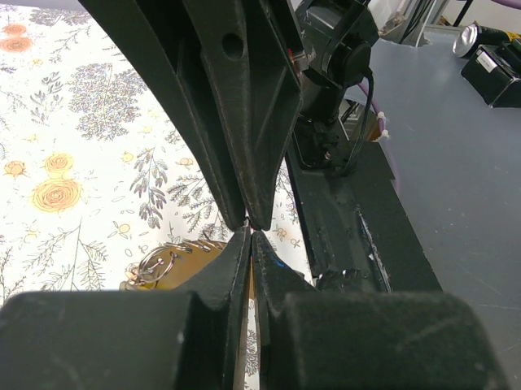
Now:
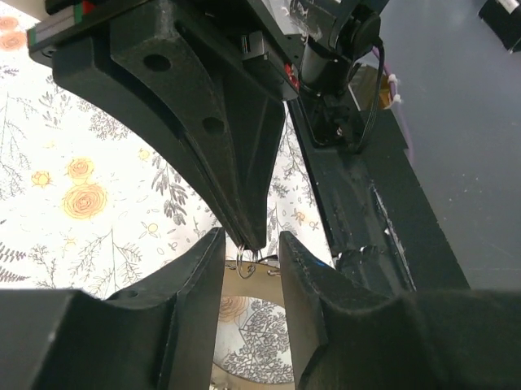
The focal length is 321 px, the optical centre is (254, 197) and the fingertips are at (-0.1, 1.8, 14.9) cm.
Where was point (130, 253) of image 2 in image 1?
[95, 252]
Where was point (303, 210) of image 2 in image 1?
[285, 227]
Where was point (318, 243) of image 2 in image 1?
[299, 261]
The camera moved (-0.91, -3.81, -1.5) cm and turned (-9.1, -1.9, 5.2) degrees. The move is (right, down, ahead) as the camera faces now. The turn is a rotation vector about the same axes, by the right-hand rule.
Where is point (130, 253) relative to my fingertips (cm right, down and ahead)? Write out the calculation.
Same point in image 1: (95, 252)
Lens distortion: small
Corrected for the turn = (95, 252) rotated by (9.1, 1.9, -5.2) degrees = (114, 213)
Parallax in y = 213 - 253 = -40 px
Pixels from centre = 213 - 197 = 16 px
Depth = (focal length * move down - pixels from centre * move ahead) / parallax = (321 * (-3.81) - 16 * (-1.5)) / (-40) = (-1223.01 - (-24)) / (-40) = -1199.01 / (-40) = 30.0 cm
Right of the camera = (x - centre x) * depth / focal length = (130 - 254) * 30.0 / 321 = -11.6 cm
Down from the camera = (y - centre y) * depth / focal length = (253 - 197) * 30.0 / 321 = 5.2 cm
Offset = (right, down, depth) - fingertips = (-11.6, 5.2, 30.0) - (-0.1, 1.8, 14.9) = (-11.5, 3.4, 15.1) cm
Would the fingertips close on that exact spot? no
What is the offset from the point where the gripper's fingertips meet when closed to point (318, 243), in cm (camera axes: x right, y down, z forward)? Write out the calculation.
Same point in image 1: (299, 261)
Lens distortion: small
Corrected for the turn = (299, 261) rotated by (9.1, 1.9, -5.2) degrees = (312, 205)
Parallax in y = 205 - 243 = -38 px
Pixels from centre = 205 - 197 = 8 px
Depth = (focal length * move down - pixels from centre * move ahead) / parallax = (321 * (-3.81) - 8 * (-1.5)) / (-38) = (-1223.01 - (-12)) / (-38) = -1211.01 / (-38) = 31.9 cm
Right of the camera = (x - centre x) * depth / focal length = (318 - 254) * 31.9 / 321 = 6.4 cm
Down from the camera = (y - centre y) * depth / focal length = (243 - 197) * 31.9 / 321 = 4.6 cm
Offset = (right, down, depth) - fingertips = (6.4, 4.6, 31.9) - (-0.1, 1.8, 14.9) = (6.5, 2.8, 17.0) cm
Would the fingertips close on that exact spot? no
